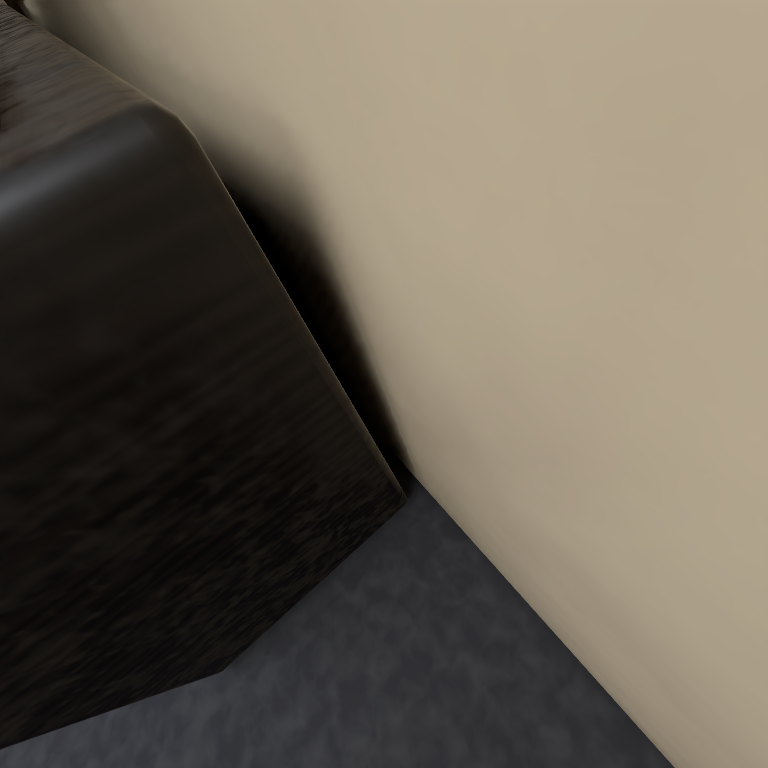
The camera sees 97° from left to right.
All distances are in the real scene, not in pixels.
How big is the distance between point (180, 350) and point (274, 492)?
0.244 m

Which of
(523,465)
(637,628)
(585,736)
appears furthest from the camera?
(585,736)

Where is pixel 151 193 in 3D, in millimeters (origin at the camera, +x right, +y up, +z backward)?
(-115, 95, -167)

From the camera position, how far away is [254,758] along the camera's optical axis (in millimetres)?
669

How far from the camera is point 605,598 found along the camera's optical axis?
289mm

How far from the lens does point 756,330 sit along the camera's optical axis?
7.9cm

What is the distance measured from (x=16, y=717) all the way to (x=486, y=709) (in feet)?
2.314

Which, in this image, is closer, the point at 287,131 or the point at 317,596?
the point at 287,131

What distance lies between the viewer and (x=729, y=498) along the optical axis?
11.6 cm

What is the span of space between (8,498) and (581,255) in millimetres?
339

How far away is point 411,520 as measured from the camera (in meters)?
0.841

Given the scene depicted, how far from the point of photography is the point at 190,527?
35.1 centimetres

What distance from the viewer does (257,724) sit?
69.5cm

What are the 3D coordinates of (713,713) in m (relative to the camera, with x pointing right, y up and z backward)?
(0.254, -0.254, -0.259)

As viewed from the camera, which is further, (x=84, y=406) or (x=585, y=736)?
(x=585, y=736)

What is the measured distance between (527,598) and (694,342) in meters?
0.754

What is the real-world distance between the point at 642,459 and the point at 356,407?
83.9 cm

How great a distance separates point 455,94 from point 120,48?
584 millimetres

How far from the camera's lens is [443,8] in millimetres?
88

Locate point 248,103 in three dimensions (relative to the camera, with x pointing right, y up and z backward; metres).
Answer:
(-0.090, 0.186, -0.223)

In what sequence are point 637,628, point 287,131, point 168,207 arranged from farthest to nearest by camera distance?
point 637,628, point 287,131, point 168,207

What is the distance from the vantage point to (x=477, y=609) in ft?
2.372

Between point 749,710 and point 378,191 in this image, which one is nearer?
point 378,191
